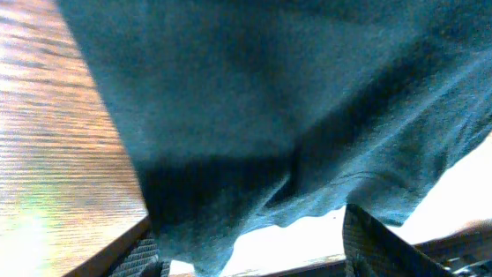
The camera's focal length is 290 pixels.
**Seen from my wrist camera, is the T-shirt at (306, 78) above or below my line, and how far, in millimetres?**
Jog 50 millimeters up.

**Does the T-shirt at (306, 78) lie left or right of the jaws?**
I'm going with right.

